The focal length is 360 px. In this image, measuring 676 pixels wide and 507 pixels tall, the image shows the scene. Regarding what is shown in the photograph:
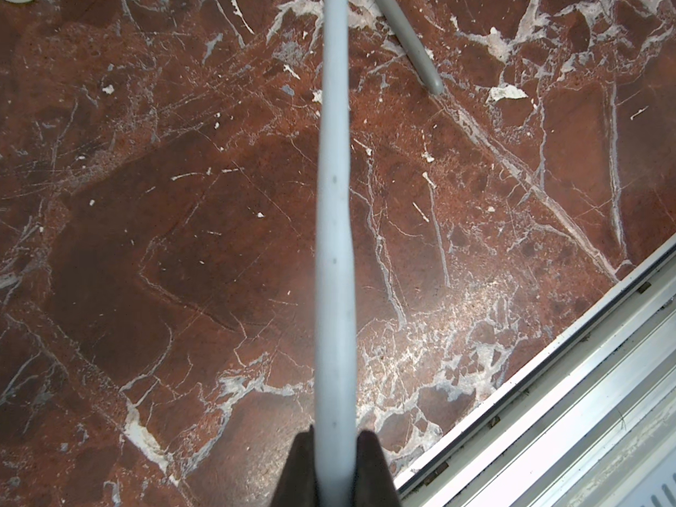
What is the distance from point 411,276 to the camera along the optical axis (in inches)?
9.55

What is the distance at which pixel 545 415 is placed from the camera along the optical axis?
254mm

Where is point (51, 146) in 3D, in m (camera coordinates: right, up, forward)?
(-0.169, 0.059, 0.213)

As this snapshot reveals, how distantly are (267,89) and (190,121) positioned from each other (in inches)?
2.03

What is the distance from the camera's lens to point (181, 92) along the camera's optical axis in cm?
22.4

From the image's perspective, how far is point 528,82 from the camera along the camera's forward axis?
258 millimetres

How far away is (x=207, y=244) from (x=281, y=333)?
6.9 centimetres

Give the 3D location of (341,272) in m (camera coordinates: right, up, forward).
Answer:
(0.001, -0.004, 0.087)

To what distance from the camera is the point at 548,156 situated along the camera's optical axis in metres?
0.26

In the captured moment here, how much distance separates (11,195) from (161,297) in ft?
0.33

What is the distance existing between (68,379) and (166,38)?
19.9 centimetres

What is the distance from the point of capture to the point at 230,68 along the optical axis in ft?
0.75

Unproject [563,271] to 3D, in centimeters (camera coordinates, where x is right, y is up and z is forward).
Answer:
(15.9, -1.2, 25.8)

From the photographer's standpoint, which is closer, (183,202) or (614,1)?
(183,202)

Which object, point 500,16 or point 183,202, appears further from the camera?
point 500,16

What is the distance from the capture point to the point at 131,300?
218mm

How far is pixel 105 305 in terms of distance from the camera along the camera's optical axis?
21.6cm

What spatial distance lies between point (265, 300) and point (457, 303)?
0.13m

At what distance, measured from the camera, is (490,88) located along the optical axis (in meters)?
0.25

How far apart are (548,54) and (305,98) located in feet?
0.59

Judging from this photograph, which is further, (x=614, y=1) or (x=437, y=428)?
(x=614, y=1)
